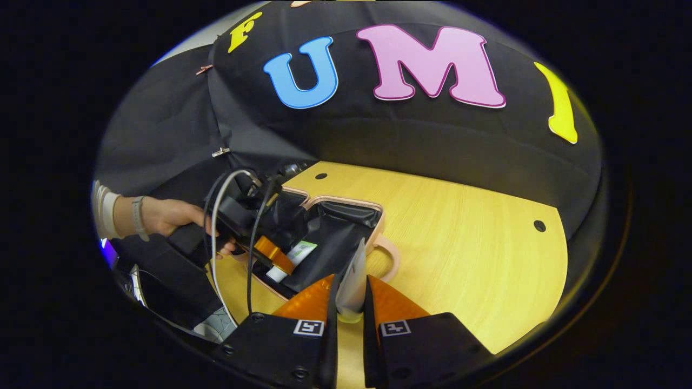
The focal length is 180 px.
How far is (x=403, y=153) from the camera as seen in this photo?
54.3 cm

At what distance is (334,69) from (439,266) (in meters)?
0.666

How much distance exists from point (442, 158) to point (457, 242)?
0.299 metres

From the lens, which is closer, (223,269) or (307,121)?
(223,269)

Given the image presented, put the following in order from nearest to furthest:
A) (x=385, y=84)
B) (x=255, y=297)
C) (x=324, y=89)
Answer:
(x=255, y=297)
(x=385, y=84)
(x=324, y=89)

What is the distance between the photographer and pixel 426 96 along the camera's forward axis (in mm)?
342

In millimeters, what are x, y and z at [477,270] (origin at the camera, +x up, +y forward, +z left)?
(-182, 271, -291)

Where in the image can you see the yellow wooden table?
(465, 243)

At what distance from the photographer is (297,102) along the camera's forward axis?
1.734 feet

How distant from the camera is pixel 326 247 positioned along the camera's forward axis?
1.366 ft

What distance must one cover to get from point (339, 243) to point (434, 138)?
432mm

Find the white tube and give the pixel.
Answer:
[296, 255]

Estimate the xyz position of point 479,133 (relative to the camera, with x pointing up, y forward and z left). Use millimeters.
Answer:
(206, 334, -363)

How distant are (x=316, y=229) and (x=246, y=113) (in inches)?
28.90

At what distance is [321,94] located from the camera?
1.528ft

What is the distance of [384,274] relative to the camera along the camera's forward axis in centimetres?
33.6

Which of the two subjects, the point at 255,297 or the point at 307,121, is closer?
the point at 255,297

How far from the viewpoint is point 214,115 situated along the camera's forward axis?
58.2 centimetres

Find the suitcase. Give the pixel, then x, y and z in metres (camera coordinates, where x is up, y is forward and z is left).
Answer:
(346, 203), at (-0.013, 0.476, 0.003)

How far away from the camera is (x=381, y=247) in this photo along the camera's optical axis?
39.4cm
